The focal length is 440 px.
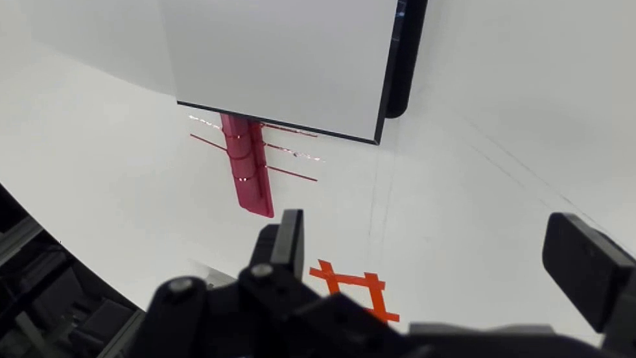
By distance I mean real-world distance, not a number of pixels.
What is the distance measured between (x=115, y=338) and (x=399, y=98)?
11.491ft

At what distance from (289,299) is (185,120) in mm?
474

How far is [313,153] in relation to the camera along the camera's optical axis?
1.590 feet

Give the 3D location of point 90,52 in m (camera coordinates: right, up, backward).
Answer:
(-0.228, 0.128, -0.454)

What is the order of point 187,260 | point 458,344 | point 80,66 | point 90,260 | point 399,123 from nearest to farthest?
point 458,344, point 399,123, point 80,66, point 187,260, point 90,260

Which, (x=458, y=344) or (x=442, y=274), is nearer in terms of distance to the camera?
(x=458, y=344)

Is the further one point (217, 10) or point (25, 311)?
point (25, 311)

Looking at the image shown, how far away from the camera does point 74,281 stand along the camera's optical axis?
10.455 ft

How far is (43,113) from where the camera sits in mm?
669

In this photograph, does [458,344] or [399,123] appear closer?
[458,344]

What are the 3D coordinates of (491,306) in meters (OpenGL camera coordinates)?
(0.203, -0.149, -0.513)

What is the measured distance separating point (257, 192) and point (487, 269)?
11.06 inches

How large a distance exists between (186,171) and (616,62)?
49.8 cm

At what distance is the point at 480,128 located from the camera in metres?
0.379

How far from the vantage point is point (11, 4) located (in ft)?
1.788

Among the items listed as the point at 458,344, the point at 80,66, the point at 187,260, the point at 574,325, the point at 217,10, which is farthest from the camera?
the point at 187,260

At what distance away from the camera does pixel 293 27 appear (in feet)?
1.151

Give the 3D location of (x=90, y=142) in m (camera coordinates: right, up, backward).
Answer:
(-0.333, 0.054, -0.664)

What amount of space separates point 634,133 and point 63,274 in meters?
3.357

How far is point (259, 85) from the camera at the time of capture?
396 millimetres

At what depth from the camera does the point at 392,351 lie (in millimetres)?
81

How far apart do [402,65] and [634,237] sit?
253 millimetres

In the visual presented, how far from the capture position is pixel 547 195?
391 millimetres
